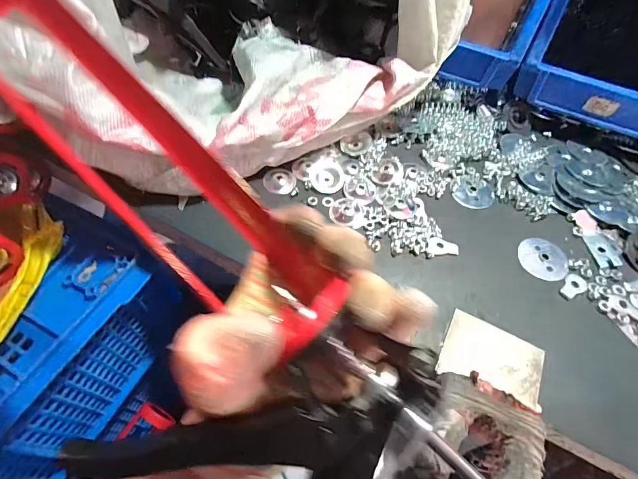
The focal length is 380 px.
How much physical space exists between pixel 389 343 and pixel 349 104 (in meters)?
0.275

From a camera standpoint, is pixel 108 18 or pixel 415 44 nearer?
pixel 108 18

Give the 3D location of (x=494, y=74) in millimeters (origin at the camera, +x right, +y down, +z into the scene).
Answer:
(203, -191, 433)

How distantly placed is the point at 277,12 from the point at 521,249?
37.5cm

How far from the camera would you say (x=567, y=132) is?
1.557 feet

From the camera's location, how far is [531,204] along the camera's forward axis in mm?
388

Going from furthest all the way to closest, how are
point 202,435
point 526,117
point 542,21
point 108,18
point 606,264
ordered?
point 526,117, point 542,21, point 606,264, point 108,18, point 202,435

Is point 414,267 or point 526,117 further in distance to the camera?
point 526,117

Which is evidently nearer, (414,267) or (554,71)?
(414,267)

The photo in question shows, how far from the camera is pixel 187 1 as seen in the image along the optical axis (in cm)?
45.1

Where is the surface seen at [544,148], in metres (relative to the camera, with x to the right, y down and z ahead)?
(0.266, -0.107, 0.441)

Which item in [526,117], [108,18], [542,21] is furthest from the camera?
[526,117]

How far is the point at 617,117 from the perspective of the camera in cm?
41.7

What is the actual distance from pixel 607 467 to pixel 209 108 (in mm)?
508

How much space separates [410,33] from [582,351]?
33.6cm

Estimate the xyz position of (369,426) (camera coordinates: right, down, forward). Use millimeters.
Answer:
(22, 82, 165)

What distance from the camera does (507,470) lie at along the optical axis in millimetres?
231

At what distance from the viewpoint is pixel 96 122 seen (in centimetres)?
30.6

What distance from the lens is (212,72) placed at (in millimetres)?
480

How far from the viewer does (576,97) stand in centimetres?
41.7

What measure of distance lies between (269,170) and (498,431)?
30.3 cm

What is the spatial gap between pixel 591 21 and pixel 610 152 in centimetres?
21.3

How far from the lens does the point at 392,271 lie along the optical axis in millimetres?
338
